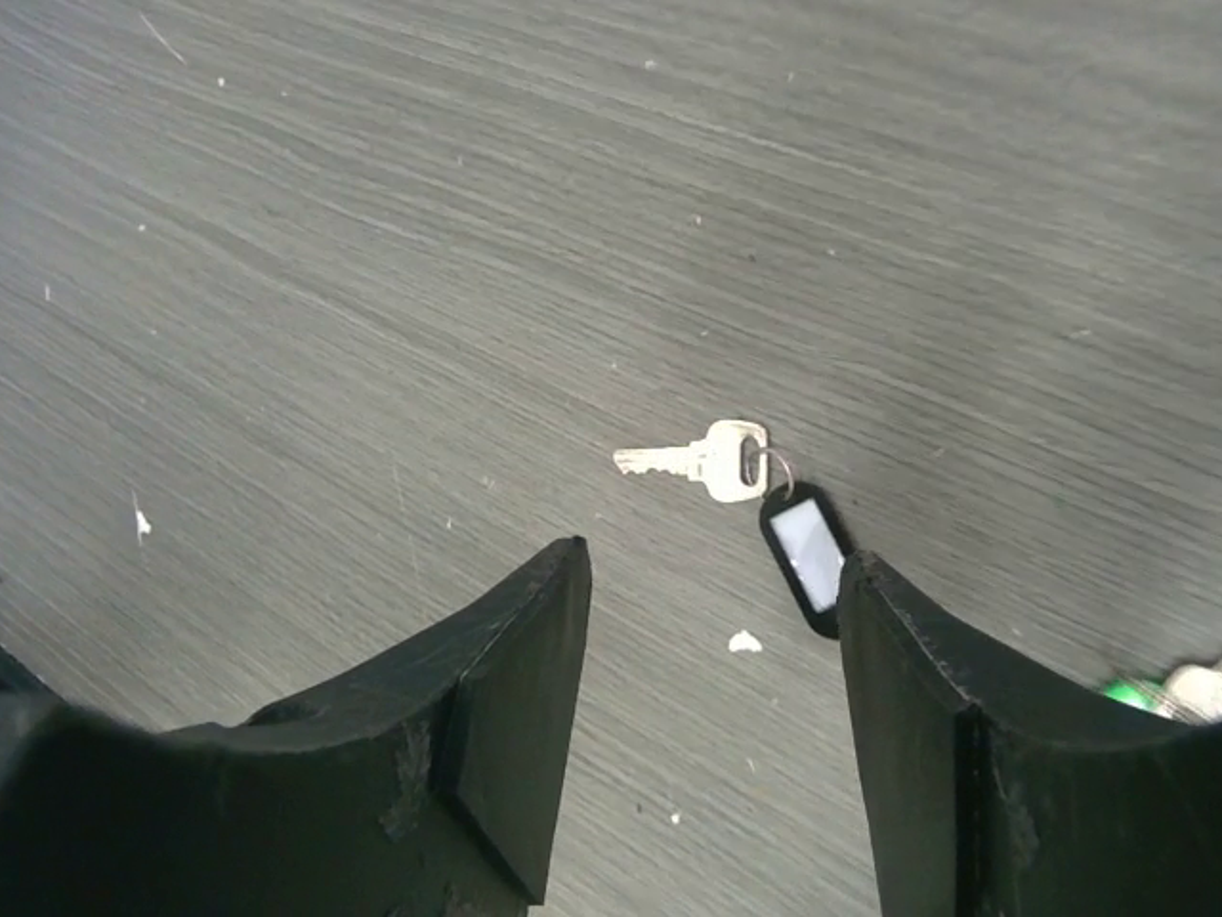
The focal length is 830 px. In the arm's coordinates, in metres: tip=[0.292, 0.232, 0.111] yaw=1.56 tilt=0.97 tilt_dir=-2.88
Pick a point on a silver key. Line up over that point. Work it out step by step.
Silver key: at (705, 459)
Going straight down, the gripper lands at: (840, 542)
Error right in the image ≈ -0.042 m
Error up in the image ≈ 0.026 m
Image right, in the arm's axes = (cos(yaw), sin(yaw)) = (cos(1.56), sin(1.56)) = (0.011, 1.000)
Image up, in the arm's axes = (-sin(yaw), cos(yaw)) = (-1.000, 0.011)
Move = error right × image right + error up × image up = -0.042 × (0.011, 1.000) + 0.026 × (-1.000, 0.011) = (-0.026, -0.042) m
Goal = tip + move = (0.292, 0.232) + (-0.026, -0.042) = (0.266, 0.190) m
Length of the move = √((-0.026)² + (-0.042)²) = 0.049 m
Lined up already (within 0.02 m)? 0.049 ≥ 0.02, so no
